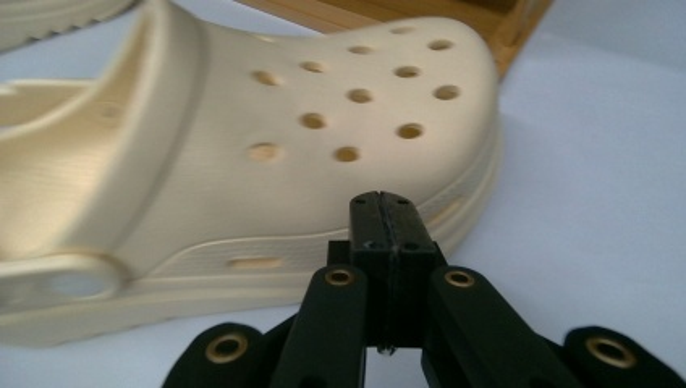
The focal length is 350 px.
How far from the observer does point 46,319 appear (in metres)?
0.13

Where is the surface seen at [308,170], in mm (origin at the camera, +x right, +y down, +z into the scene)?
(-11, -8, 116)

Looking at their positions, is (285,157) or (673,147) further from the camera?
(673,147)

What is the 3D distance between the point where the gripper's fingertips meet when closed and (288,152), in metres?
0.03

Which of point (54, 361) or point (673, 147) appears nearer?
point (54, 361)

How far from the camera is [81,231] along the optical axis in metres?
0.11

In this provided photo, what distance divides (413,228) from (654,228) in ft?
0.50

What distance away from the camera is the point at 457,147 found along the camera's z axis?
127 mm

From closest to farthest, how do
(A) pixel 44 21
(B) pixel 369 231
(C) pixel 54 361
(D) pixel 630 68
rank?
1. (B) pixel 369 231
2. (C) pixel 54 361
3. (D) pixel 630 68
4. (A) pixel 44 21

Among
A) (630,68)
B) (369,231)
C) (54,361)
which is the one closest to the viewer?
(369,231)

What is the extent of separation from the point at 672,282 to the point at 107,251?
220 millimetres

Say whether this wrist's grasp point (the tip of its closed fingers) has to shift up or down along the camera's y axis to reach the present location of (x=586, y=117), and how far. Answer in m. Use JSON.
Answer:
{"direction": "up", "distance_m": 0.050}

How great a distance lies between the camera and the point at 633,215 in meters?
0.17

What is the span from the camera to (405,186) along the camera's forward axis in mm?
112

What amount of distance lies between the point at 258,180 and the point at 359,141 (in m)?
0.04

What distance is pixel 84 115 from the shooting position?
0.472ft

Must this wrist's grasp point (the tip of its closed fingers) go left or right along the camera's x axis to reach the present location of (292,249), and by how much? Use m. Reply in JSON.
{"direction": "left", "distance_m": 0.026}

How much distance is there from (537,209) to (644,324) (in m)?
0.06

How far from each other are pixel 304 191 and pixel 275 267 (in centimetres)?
3.3

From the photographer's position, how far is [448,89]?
139 mm

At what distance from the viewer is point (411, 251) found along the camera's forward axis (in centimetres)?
7.3

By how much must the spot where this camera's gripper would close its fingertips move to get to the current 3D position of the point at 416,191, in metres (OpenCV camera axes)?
(0.017, -0.007, 0.008)

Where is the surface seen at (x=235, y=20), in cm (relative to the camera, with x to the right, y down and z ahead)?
(-8.2, -13.4, 26.9)

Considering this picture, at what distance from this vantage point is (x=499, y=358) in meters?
0.05

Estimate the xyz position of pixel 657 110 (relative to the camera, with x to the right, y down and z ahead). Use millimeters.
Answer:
(176, -46, 195)

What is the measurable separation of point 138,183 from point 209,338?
67 mm

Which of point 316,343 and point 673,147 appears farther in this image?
point 673,147
